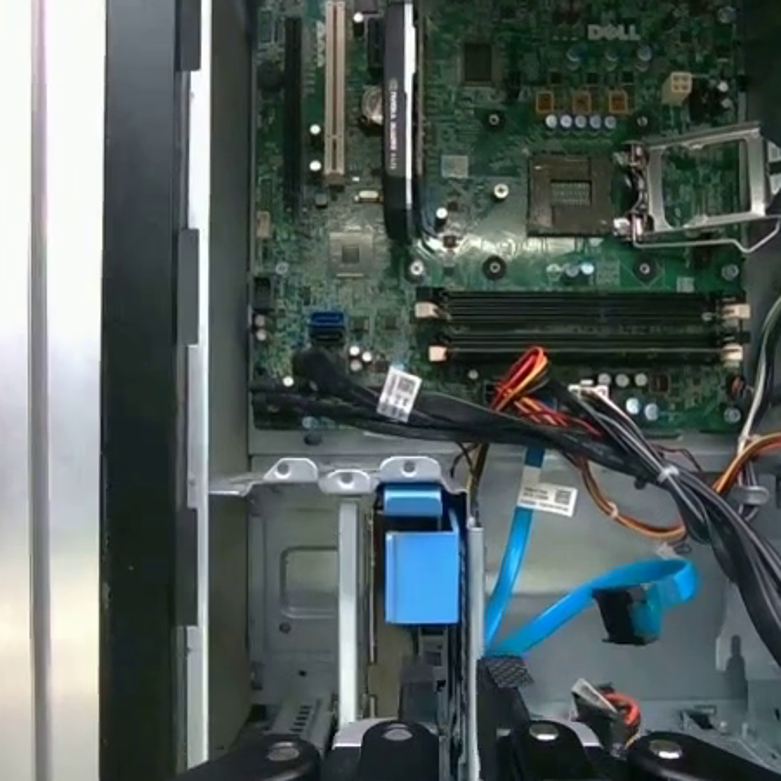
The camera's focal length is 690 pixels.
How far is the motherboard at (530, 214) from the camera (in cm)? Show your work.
Actual span ≈ 21.9 cm
Edges: (255, 208), (706, 218)
Apparent span = √((706 − 255)² + (218 − 208)²) = 451 px
Distance from the camera = focal length × actual span / apparent span = 690 × 21.9 / 451 = 33.5 cm
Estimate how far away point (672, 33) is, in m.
0.347
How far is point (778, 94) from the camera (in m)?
0.325
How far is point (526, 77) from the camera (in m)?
0.346
